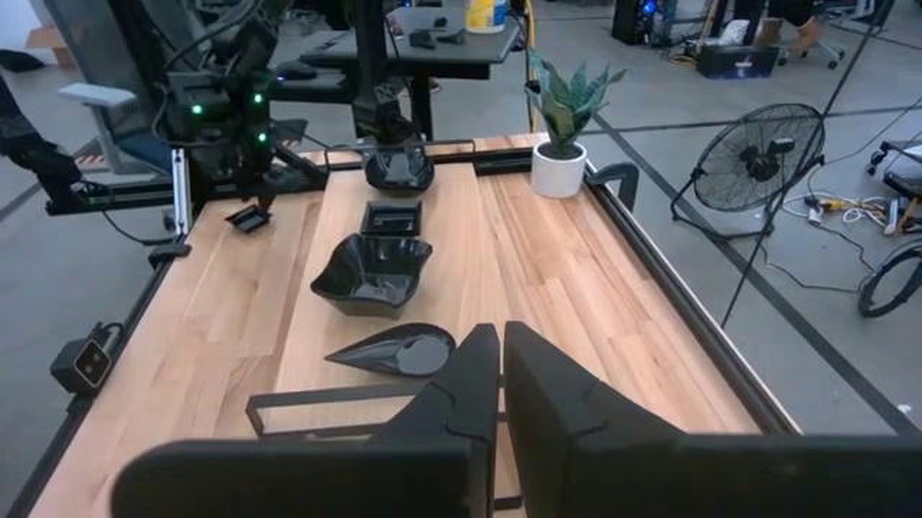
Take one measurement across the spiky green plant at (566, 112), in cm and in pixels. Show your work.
Physical size ≈ 14.6 cm
Edge pixels: (557, 157), (575, 72)
Apparent size = √((575 - 557)² + (157 - 72)²) = 87 px
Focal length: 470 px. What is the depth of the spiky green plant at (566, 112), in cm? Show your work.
Distance from the camera = focal length · physical size / apparent size = 470 · 14.6 / 87 = 78.9 cm
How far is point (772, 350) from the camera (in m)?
1.654
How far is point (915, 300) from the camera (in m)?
1.829
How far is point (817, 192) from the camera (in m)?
2.486
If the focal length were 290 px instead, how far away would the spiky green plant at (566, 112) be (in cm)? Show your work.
Distance from the camera = focal length · physical size / apparent size = 290 · 14.6 / 87 = 48.7 cm
